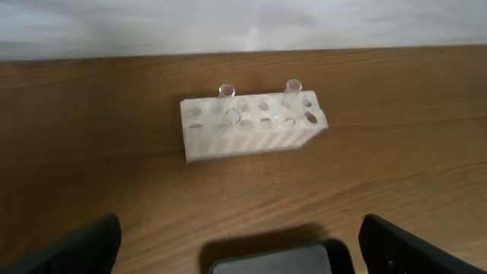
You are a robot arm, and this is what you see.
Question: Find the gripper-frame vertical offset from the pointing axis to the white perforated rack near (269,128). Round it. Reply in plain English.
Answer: In the end effector's frame, the vertical correction needed to align with the white perforated rack near (269,128) is 5 centimetres down.

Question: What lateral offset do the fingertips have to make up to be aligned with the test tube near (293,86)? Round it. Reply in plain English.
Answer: Lining my fingers up with the test tube near (293,86) takes a sideways move of 5 centimetres to the right.

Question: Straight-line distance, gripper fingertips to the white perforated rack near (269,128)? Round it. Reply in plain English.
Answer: The gap from the gripper tips to the white perforated rack near (269,128) is around 22 centimetres.

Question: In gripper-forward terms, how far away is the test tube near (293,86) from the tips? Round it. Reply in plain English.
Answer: The fingertips would come level with the test tube near (293,86) after a forward move of 23 centimetres.

